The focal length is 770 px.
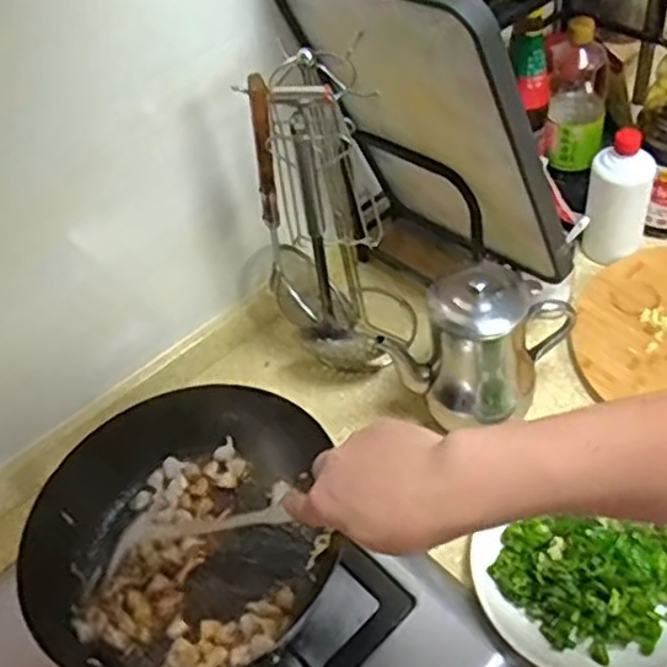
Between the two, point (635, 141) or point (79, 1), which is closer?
point (79, 1)

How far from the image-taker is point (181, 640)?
26.41 inches

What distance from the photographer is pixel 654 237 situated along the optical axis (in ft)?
3.289

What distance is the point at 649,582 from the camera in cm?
68.1

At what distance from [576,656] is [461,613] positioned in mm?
110

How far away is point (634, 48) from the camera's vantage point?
45.14 inches

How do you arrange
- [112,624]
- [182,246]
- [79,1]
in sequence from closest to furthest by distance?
[112,624] → [79,1] → [182,246]

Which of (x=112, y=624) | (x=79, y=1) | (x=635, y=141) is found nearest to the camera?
(x=112, y=624)

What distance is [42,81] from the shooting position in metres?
0.809

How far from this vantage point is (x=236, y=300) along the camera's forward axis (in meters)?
0.964

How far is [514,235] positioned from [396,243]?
10.09 inches

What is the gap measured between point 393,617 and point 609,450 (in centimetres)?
38.3

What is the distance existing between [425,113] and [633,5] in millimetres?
510

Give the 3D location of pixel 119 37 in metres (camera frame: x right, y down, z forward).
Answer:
(-0.216, -0.301, 0.781)

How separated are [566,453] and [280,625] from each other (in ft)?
1.145

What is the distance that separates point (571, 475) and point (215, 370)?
602 millimetres

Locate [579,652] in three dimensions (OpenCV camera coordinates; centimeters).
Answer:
(21.8, 28.2, 67.7)

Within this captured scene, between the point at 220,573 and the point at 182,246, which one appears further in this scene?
the point at 182,246

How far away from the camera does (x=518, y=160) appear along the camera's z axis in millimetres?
684

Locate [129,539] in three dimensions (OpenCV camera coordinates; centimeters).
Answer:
(-18.2, 18.5, 71.9)

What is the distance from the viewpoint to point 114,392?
0.891 meters

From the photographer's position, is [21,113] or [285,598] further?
[21,113]

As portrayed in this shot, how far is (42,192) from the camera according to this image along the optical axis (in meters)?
0.887
